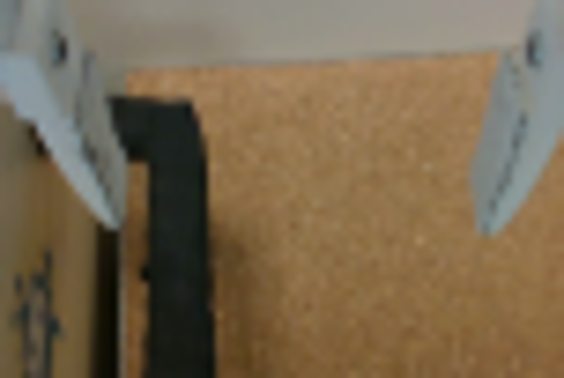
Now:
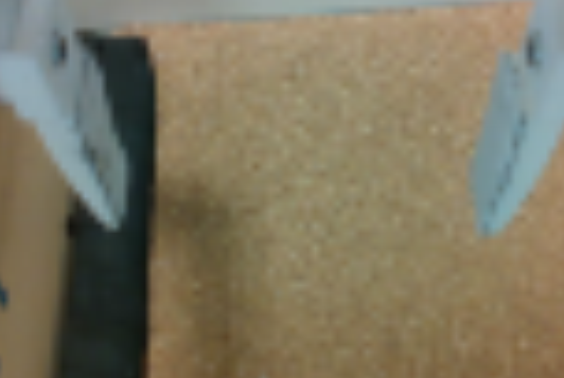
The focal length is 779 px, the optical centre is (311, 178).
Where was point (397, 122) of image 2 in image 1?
[394, 161]
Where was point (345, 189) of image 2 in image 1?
[348, 224]
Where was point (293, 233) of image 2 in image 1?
[304, 265]
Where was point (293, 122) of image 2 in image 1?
[299, 161]
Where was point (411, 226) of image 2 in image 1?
[411, 257]
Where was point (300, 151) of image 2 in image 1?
[307, 189]
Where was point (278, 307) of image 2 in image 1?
[294, 334]
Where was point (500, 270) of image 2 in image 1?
[492, 297]
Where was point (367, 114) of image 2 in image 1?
[367, 154]
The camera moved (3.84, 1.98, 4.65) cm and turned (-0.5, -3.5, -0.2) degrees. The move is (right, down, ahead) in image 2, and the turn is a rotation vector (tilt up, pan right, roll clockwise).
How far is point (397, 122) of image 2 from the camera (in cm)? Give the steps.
Match in image 1: (394, 161)
Lens distortion: small
Corrected for the turn = (394, 161) rotated by (0.5, 3.5, 0.2) degrees = (443, 154)
Disparity in x = 443 - 397 = 46 px
Pixels from centre = 443 - 311 = 132 px
Depth = (focal length * move right - pixels from centre * move ahead) / disparity = (779 * 3.84 - 132 * 4.65) / 46 = (2991.36 - 613.8) / 46 = 2377.56 / 46 = 51.7 cm
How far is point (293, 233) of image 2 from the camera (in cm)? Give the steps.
Match in image 1: (304, 265)
Lens distortion: small
Corrected for the turn = (304, 265) rotated by (0.5, 3.5, 0.2) degrees = (351, 258)
Disparity in x = 351 - 293 = 58 px
Pixels from centre = 351 - 311 = 40 px
Depth = (focal length * move right - pixels from centre * move ahead) / disparity = (779 * 3.84 - 40 * 4.65) / 58 = (2991.36 - 186) / 58 = 2805.36 / 58 = 48.4 cm
